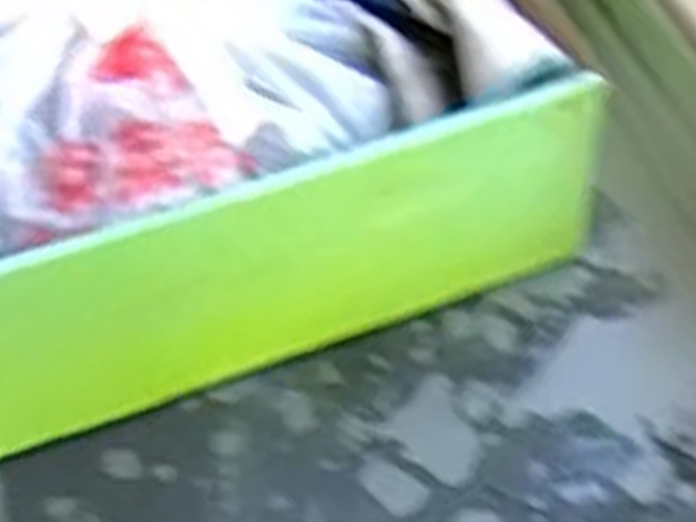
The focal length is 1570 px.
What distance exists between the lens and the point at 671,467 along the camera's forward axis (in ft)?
2.31

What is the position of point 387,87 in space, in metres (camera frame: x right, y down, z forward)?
(0.018, -0.078, 0.711)

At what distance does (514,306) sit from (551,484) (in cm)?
10.6

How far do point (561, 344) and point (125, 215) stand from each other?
0.23 metres

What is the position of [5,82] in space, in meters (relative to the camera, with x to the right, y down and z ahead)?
(-0.141, -0.073, 0.657)

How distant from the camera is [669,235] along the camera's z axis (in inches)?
30.61

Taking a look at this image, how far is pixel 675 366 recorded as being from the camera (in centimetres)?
73.6

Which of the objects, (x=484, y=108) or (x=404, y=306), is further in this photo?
(x=404, y=306)

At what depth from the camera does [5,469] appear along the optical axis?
0.72 metres

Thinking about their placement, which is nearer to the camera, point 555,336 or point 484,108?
point 484,108

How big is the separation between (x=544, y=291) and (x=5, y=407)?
0.26 meters

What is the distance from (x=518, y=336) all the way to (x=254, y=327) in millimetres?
128

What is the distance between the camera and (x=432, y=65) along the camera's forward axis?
704 mm

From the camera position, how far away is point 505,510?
0.69m

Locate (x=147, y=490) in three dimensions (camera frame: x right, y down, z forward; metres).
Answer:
(-0.090, 0.104, 0.711)

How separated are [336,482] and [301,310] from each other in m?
0.08

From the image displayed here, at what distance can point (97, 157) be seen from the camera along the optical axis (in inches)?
25.22

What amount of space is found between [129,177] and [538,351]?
22.6cm

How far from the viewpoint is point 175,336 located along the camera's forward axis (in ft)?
2.38

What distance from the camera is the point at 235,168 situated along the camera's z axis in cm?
66.5
